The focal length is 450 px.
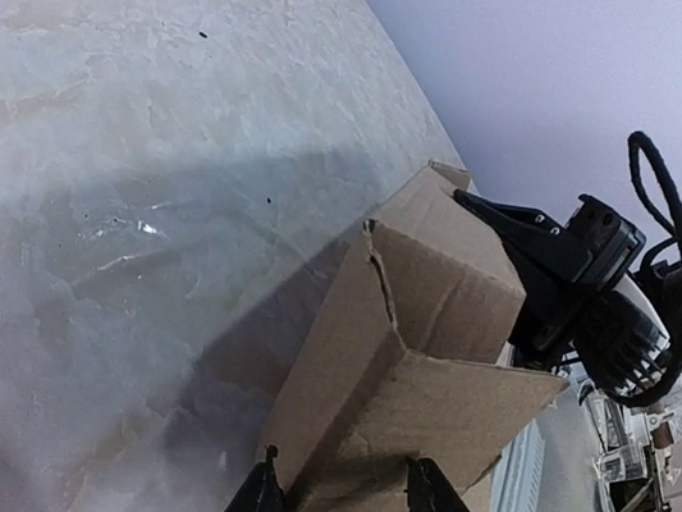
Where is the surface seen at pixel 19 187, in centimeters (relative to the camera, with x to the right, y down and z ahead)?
(-12.6, -2.7, 14.5)

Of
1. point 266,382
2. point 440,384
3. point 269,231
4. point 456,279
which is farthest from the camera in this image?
point 269,231

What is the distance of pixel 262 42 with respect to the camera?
1.097ft

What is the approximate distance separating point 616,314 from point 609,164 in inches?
22.82

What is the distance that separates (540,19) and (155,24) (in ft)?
1.999

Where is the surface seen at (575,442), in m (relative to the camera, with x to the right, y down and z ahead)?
(0.392, 0.312, 0.644)

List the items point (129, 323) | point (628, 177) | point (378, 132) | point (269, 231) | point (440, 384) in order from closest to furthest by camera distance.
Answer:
1. point (440, 384)
2. point (129, 323)
3. point (269, 231)
4. point (378, 132)
5. point (628, 177)

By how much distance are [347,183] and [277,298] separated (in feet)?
0.469

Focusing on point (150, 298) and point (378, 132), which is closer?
point (150, 298)

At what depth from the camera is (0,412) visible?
0.369 feet

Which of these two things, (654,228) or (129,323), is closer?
(129,323)

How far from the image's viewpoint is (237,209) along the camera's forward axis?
244 mm

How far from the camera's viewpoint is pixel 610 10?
0.546m

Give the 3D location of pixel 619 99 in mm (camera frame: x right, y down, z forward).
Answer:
(441, -247, 591)

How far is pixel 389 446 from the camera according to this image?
10.0cm

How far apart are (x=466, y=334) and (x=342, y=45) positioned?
433mm

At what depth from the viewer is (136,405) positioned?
15.5 centimetres

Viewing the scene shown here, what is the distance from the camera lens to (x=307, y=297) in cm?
26.3

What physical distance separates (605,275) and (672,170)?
559 mm

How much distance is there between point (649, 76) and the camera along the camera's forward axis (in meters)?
0.555

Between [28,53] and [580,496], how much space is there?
830mm

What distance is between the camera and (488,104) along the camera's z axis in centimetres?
68.9

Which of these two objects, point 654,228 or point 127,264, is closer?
point 127,264
